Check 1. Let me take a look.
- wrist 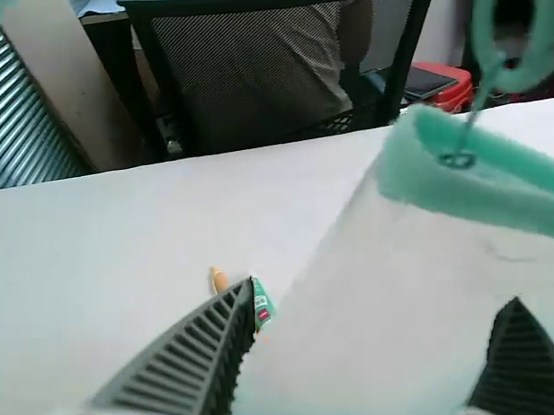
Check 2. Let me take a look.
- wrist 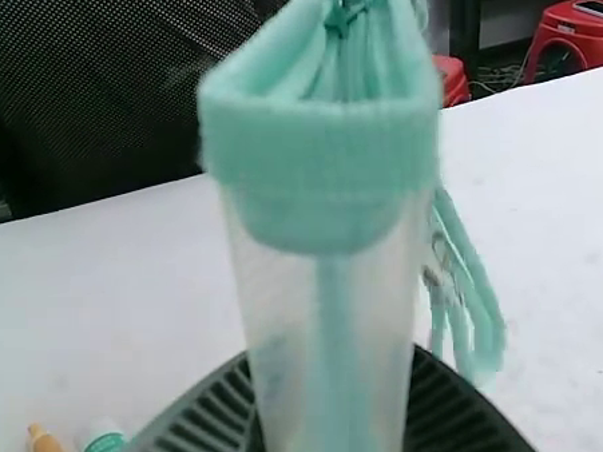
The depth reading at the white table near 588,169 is 39 cm.
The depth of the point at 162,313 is 36 cm.
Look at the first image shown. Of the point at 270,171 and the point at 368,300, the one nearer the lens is the point at 368,300.
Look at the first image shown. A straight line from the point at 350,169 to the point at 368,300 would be 21 cm long.
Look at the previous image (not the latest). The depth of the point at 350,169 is 48 cm.
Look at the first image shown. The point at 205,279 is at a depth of 39 cm.
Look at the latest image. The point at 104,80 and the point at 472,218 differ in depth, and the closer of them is the point at 472,218.
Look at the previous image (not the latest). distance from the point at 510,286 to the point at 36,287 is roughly 44 cm
